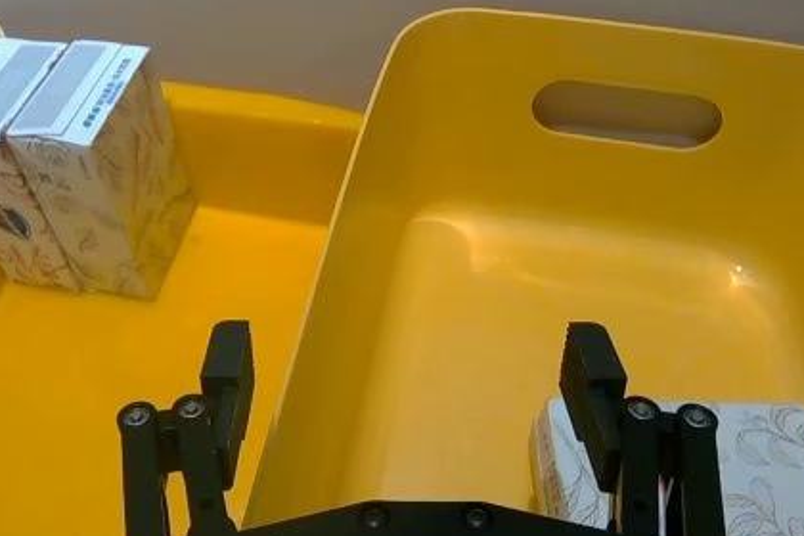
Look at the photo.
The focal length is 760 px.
Q: Next: overall length of the floral white carton seen at (94, 142). I need it in mm. Number only.
A: 111
Q: I need to know which of the deep yellow bin seen at (783, 257) and the floral white carton seen at (94, 142) is farther from the camera.
A: deep yellow bin
